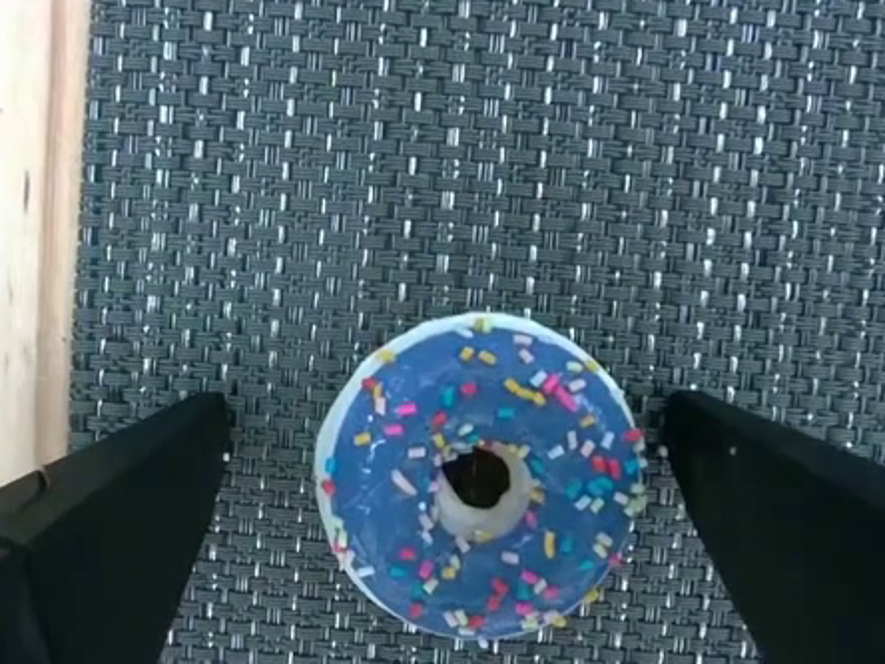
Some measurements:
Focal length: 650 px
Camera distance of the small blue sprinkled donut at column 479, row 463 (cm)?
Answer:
9.5
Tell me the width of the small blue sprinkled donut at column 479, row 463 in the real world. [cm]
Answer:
4.5
